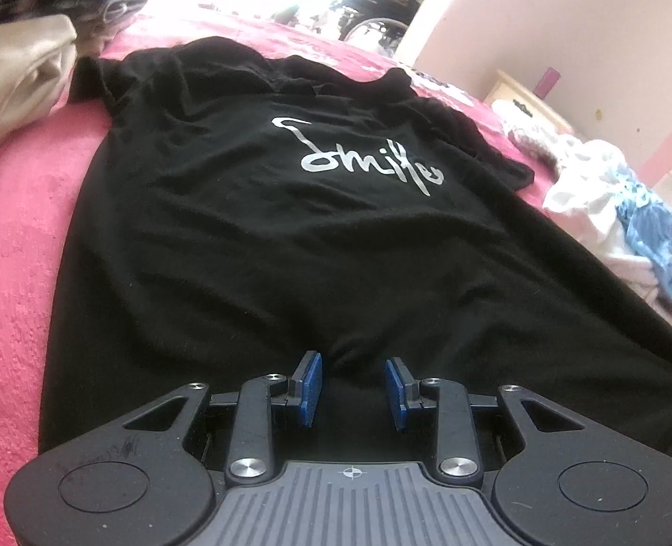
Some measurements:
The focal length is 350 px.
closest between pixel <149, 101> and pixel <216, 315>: Pixel <216, 315>
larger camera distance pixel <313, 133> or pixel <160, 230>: Pixel <313, 133>
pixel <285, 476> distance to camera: 6 cm
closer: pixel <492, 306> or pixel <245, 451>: Pixel <245, 451>
